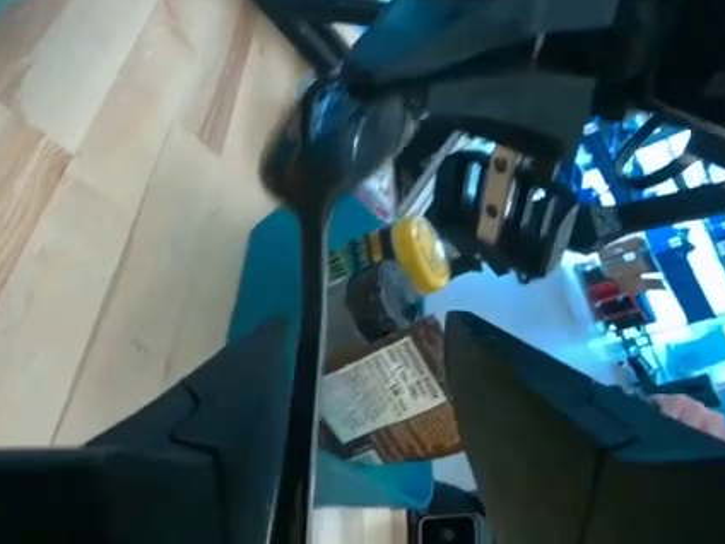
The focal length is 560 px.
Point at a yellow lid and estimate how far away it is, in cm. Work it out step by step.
Position in the image: (418, 245)
Endpoints: (404, 220), (439, 290)
Apparent span = sqrt((439 - 404)**2 + (290 - 220)**2) = 78 px
Physical span ~ 4.7 cm
Distance = focal length * physical span / apparent span = 560 * 4.7 / 78 = 33.7 cm
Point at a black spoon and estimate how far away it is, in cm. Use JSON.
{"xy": [346, 132], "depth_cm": 12.6}
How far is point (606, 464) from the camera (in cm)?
5.7
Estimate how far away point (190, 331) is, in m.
0.311
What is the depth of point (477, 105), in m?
0.159
